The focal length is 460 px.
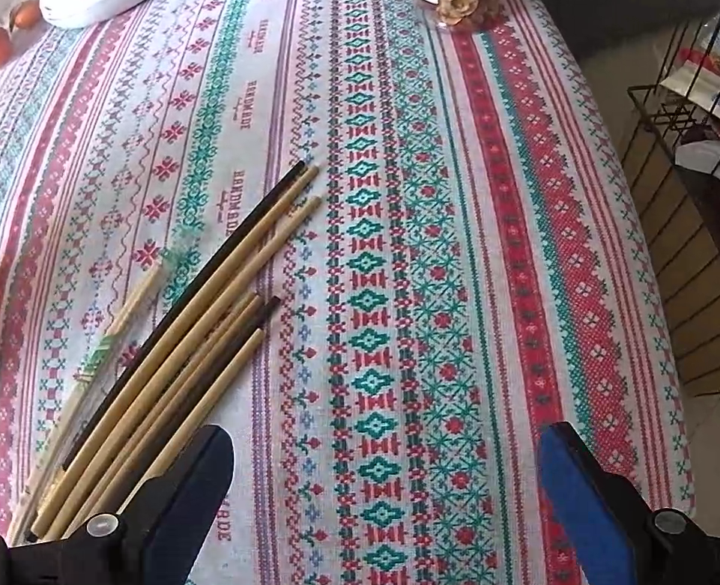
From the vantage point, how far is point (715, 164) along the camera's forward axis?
27.5cm

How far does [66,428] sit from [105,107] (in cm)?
22.1

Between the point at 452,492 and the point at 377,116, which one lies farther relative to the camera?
the point at 377,116

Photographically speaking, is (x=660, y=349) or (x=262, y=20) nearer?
(x=660, y=349)

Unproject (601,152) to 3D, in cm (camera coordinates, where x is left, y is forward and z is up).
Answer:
(-12.9, 21.6, 7.7)

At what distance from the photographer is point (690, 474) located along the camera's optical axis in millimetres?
148

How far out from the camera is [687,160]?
29.9 cm

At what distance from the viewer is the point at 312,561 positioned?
0.522 feet

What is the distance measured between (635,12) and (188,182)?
758 millimetres

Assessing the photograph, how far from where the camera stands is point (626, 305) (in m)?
0.178

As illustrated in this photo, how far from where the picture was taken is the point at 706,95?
26.6cm

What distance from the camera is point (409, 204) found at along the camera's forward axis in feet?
0.707

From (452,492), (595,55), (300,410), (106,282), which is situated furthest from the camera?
(595,55)

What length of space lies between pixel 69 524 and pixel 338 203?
0.687 ft

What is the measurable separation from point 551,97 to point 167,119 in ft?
0.767

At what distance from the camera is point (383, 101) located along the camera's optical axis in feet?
0.803

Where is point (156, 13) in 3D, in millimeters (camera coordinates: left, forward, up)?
(179, 318, 241)

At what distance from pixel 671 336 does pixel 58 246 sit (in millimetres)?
539

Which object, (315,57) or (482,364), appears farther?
(315,57)

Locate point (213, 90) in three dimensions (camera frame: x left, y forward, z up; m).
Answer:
(0.095, 0.266, 0.130)

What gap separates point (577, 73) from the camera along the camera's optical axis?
242mm

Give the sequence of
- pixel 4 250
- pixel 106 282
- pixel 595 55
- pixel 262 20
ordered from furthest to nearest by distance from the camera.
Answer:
pixel 595 55 → pixel 262 20 → pixel 4 250 → pixel 106 282

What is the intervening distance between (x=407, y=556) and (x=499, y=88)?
24.2cm
